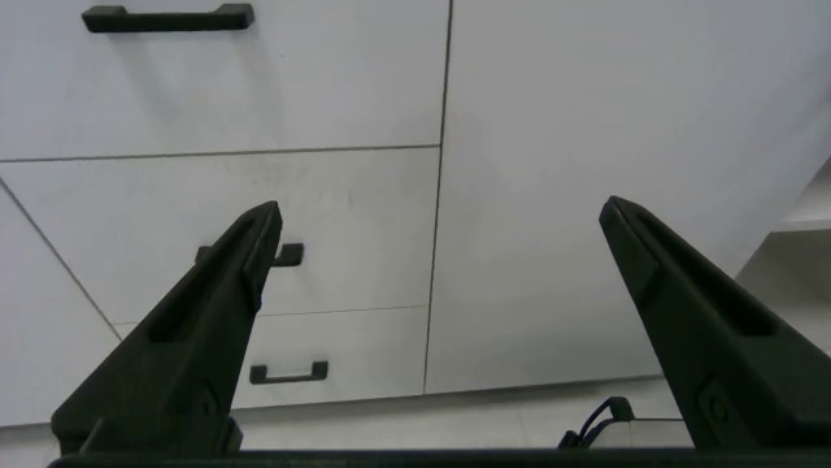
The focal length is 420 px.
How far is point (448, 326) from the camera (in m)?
0.540
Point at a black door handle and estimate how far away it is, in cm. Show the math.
Pixel: (188, 24)
Edge pixels: (83, 19), (253, 17)
Span in the image = sqrt((253 - 83)**2 + (19 - 17)**2) = 170 px
Actual span ~ 10.3 cm
Distance from the camera = focal length * actual span / span in the image = 420 * 10.3 / 170 = 25.4 cm
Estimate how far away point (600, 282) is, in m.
0.510
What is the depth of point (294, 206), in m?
0.389
